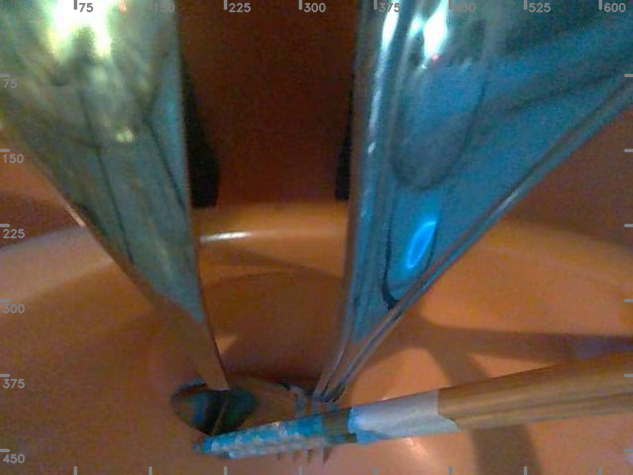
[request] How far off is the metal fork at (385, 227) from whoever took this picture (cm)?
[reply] 5.8
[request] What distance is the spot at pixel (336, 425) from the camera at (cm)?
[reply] 11.5
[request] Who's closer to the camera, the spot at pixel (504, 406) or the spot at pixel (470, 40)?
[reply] spot at pixel (470, 40)
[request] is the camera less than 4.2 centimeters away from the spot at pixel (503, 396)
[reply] Nope
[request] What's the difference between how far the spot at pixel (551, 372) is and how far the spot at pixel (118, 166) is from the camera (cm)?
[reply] 3.2
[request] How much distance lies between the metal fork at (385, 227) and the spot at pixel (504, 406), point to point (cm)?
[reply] 6.1
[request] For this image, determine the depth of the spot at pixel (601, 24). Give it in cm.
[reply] 4.7
